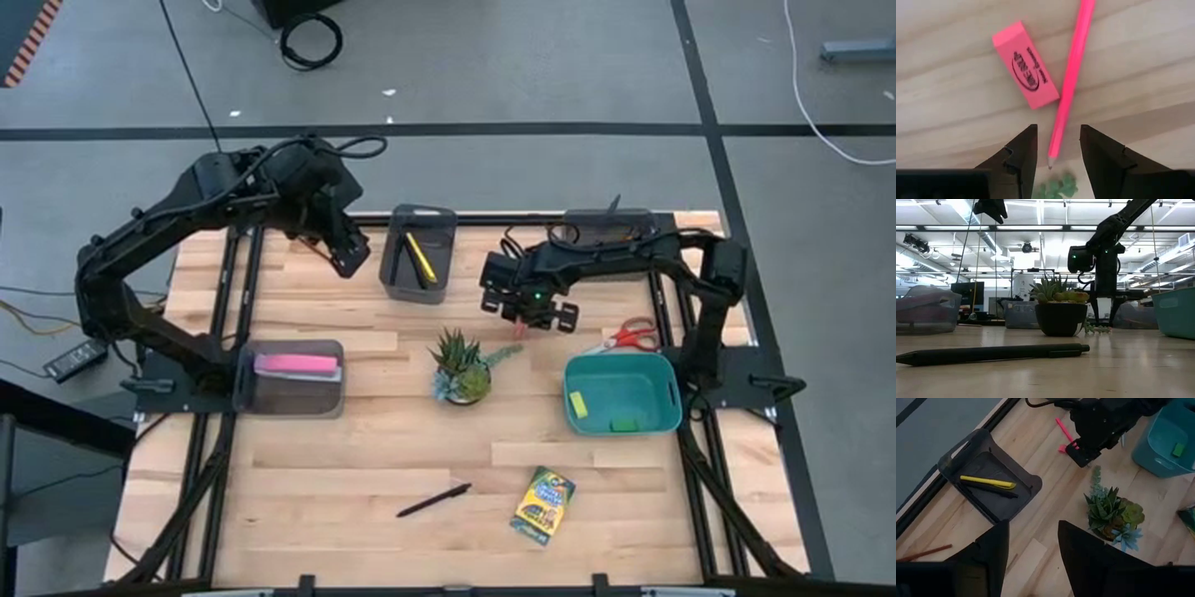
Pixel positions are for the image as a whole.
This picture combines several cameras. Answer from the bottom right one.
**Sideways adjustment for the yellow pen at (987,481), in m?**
0.091 m to the left

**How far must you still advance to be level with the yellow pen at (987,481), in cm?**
roughly 32.6 cm

